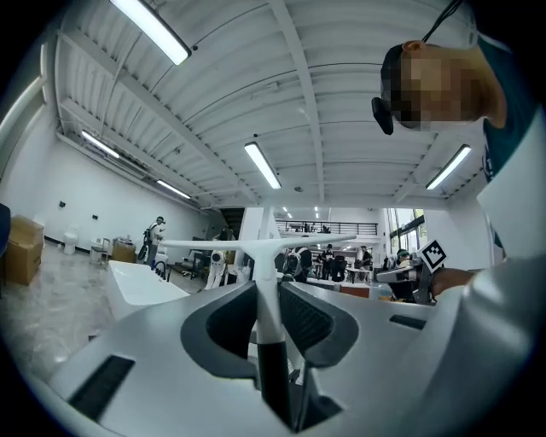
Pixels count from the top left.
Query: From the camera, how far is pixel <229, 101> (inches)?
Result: It's about 50.0 inches away.
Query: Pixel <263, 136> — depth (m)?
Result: Pixel <263, 136> sits about 1.807 metres away.
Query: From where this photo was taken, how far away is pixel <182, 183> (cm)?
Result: The camera is 333.4 centimetres from pixel <182, 183>.
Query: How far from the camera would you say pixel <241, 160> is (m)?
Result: That's 2.468 metres.
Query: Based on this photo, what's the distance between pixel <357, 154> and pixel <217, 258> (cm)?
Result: Straight line: 354.2 centimetres.
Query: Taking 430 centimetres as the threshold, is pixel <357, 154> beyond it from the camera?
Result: no
